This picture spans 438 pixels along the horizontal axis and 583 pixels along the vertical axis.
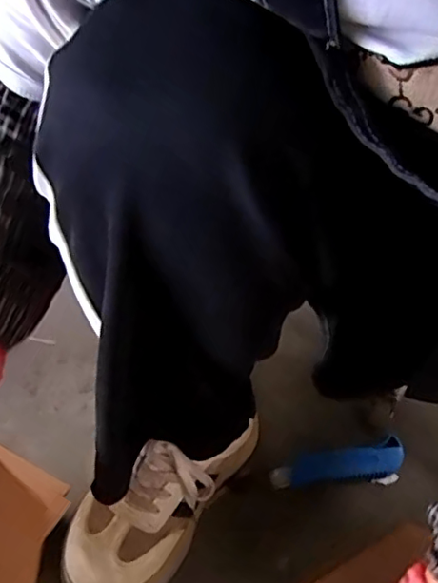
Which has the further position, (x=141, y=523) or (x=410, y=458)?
(x=410, y=458)

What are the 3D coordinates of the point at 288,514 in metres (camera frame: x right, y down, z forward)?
(0.067, 0.215, 0.556)

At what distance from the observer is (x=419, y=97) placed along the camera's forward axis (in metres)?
0.22

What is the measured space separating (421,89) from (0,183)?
0.28 metres

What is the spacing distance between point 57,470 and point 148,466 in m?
0.12

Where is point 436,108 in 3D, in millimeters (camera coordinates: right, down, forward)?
(81, -68, 224)

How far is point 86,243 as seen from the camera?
250mm

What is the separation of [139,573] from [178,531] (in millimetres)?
46

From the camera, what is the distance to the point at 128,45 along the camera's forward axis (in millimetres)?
205

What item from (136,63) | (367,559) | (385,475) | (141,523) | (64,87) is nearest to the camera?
(136,63)

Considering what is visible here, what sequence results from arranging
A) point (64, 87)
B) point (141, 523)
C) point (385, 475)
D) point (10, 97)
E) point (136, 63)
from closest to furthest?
point (136, 63) < point (64, 87) < point (10, 97) < point (141, 523) < point (385, 475)

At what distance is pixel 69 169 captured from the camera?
0.743 ft

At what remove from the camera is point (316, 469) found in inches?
22.91

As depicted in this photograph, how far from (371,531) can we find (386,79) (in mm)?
458

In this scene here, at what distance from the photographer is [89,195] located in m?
0.23

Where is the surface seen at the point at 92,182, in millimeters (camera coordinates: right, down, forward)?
(-47, -41, 222)

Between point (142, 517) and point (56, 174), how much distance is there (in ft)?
1.11

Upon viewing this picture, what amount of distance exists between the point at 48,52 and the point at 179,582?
43.0 centimetres

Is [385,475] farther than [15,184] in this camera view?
Yes

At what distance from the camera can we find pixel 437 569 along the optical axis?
33.6 cm

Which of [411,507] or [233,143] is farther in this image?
[411,507]

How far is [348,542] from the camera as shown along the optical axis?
0.54 metres

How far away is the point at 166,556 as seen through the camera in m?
0.48
